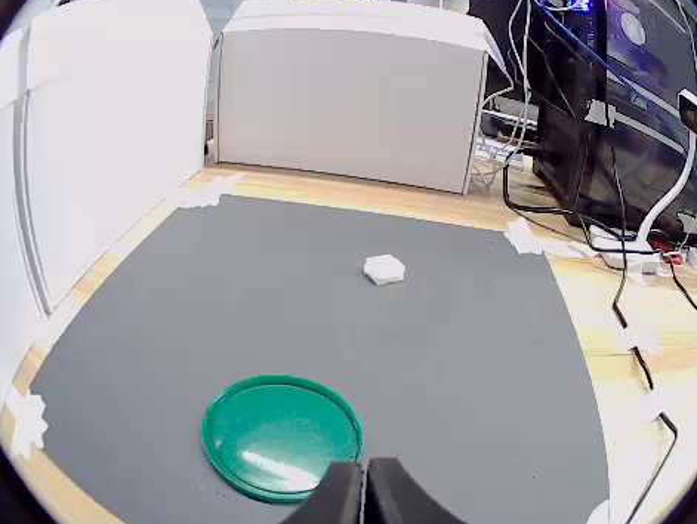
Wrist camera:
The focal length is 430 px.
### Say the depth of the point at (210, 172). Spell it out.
fifty-two centimetres

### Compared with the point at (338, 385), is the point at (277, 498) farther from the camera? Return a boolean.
false

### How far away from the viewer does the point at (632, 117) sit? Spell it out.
thirty-nine centimetres

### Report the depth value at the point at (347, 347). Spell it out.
twenty-seven centimetres

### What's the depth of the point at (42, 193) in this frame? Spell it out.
twenty-two centimetres

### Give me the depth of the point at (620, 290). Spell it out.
thirty-three centimetres

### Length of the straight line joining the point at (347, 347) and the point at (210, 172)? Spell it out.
thirty-six centimetres

